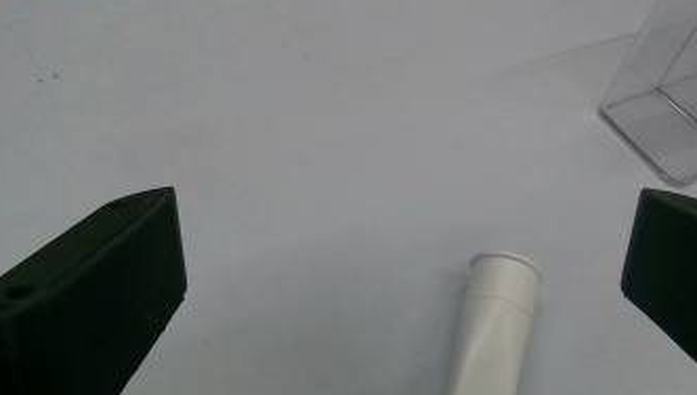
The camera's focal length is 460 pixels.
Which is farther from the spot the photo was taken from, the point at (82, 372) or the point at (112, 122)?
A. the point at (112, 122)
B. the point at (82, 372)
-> A. the point at (112, 122)
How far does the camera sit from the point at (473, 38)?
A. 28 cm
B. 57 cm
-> A. 28 cm
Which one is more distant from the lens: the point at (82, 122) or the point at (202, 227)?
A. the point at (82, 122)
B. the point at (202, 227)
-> A. the point at (82, 122)
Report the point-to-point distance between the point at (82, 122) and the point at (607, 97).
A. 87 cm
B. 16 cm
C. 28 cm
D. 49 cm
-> C. 28 cm
